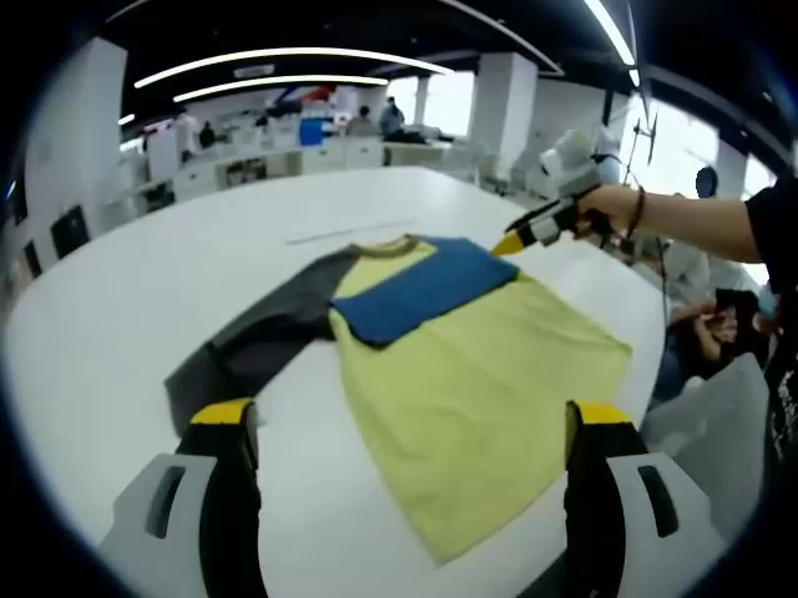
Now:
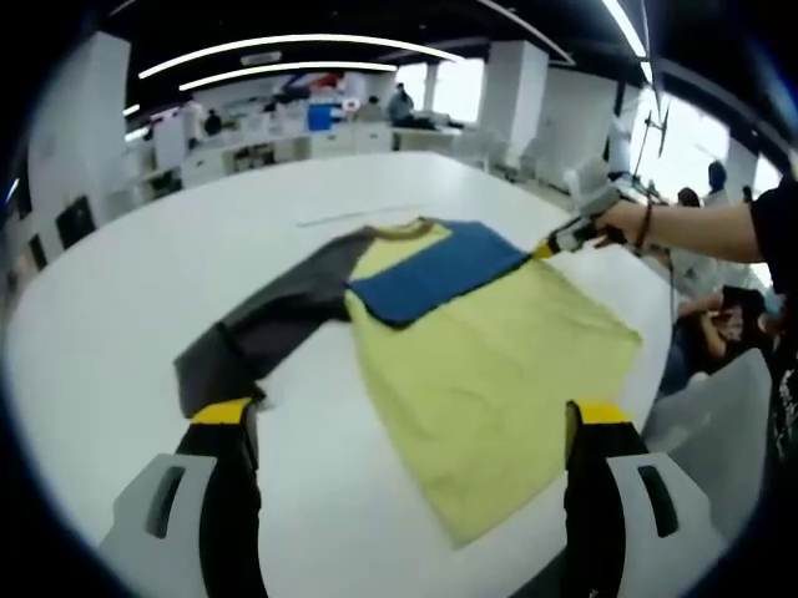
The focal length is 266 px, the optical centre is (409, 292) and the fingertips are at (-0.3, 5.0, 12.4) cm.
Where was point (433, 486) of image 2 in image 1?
[416, 503]
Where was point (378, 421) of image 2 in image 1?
[361, 441]
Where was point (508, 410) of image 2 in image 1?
[492, 428]
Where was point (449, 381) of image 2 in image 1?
[431, 401]
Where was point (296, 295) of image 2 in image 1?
[282, 315]
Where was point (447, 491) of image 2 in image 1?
[429, 509]
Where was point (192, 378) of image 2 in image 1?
[183, 396]
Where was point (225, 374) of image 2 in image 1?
[215, 392]
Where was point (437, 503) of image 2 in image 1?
[418, 523]
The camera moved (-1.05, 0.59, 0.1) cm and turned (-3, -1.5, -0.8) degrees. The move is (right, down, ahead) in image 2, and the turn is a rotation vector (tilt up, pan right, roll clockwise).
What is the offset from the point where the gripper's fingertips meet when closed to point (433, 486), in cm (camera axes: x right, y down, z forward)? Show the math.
In image 1: (416, 503)
Lens distortion: too large to triangulate
Depth by eye ≈ 15.5 cm
Right of the camera ≈ 1.7 cm
Down from the camera ≈ 14.2 cm
From the fingertips = (right, down, depth) − fingertips = (1.7, 14.2, 15.5) − (-0.3, 5.0, 12.4) = (2.0, 9.2, 3.1) cm
Is that point where the fingertips would close? no
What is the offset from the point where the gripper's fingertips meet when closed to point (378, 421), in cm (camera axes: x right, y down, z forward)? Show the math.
In image 1: (361, 441)
Lens distortion: too large to triangulate
Depth by eye ≈ 19.4 cm
Right of the camera ≈ -2.5 cm
Down from the camera ≈ 10.4 cm
From the fingertips = (right, down, depth) − fingertips = (-2.5, 10.4, 19.4) − (-0.3, 5.0, 12.4) = (-2.2, 5.4, 7.0) cm
Is that point where the fingertips would close? no
